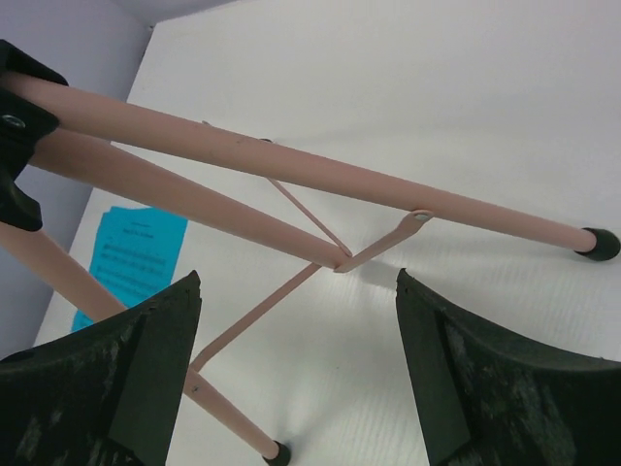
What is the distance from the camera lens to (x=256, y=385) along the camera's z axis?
1.207 ft

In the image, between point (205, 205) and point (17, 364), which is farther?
point (205, 205)

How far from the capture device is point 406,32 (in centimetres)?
37.4

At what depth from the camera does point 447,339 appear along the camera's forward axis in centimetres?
9.3

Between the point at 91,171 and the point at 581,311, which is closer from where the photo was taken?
the point at 91,171

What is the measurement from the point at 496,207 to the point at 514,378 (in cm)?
15.0

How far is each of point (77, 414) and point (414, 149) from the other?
1.040 ft

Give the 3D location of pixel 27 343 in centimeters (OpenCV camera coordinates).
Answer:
(-52.6, 19.9, 69.3)

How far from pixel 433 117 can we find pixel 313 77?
0.527 feet

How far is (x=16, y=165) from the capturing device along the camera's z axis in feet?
0.386

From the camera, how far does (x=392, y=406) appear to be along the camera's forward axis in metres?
0.292

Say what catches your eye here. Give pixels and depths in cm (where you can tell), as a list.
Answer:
- thin brace (265, 307)
- pink legs (320, 170): 15.1 cm

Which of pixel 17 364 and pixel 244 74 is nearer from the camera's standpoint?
pixel 17 364

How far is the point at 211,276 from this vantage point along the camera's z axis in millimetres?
442

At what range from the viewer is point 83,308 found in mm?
166

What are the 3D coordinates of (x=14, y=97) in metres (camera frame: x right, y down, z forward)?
(-0.084, -0.038, 0.105)

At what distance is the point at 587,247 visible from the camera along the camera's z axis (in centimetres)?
22.6
